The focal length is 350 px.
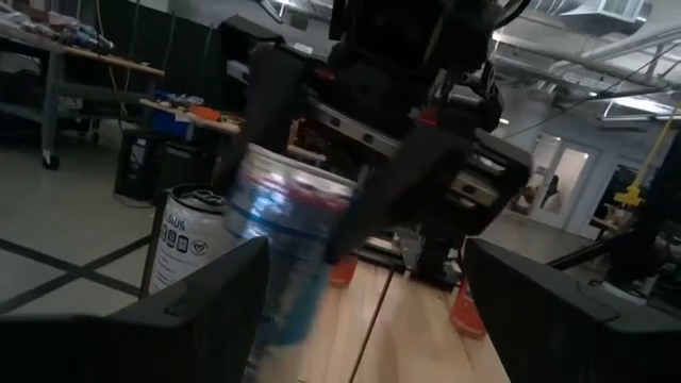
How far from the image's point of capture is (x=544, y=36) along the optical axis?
13.551 ft

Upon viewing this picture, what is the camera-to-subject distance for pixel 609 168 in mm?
4704

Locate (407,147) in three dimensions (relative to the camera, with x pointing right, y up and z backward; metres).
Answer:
(0.029, 0.022, -0.157)

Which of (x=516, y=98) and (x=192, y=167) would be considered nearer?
(x=192, y=167)

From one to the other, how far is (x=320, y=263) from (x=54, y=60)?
341.3 cm

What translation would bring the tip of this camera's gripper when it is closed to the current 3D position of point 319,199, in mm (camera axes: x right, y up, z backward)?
(-18, 17, -13)

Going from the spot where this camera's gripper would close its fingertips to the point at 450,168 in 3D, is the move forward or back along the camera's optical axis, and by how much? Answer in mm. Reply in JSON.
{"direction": "forward", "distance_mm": 53}

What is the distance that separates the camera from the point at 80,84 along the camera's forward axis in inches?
115.90

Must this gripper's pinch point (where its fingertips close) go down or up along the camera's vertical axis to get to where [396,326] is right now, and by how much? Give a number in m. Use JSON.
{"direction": "down", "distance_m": 0.185}

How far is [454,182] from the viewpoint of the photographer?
178mm

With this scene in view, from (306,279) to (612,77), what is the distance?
553.6cm

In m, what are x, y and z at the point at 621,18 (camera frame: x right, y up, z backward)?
(2.591, 1.633, -3.165)

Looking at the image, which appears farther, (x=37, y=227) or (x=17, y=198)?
(x=17, y=198)

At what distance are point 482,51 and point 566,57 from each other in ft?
16.731

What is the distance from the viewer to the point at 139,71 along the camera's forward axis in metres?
3.448

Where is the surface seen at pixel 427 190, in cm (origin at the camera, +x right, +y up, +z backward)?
(4.1, 0.2, -16.6)

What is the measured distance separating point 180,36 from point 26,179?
7.682ft

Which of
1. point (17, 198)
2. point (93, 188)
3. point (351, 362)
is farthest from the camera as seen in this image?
point (93, 188)

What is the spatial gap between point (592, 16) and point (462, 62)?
4227 mm

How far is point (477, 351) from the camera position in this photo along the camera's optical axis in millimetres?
533

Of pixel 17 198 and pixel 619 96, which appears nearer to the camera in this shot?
pixel 17 198

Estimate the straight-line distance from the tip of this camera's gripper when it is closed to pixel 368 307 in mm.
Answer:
485

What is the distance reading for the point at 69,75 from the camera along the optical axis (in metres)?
2.973

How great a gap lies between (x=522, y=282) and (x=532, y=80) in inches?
220.18

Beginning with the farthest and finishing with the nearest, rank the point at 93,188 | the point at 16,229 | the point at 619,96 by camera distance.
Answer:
the point at 619,96
the point at 93,188
the point at 16,229

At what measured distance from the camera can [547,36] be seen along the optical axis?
4.128m

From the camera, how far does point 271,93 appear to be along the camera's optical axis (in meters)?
0.166
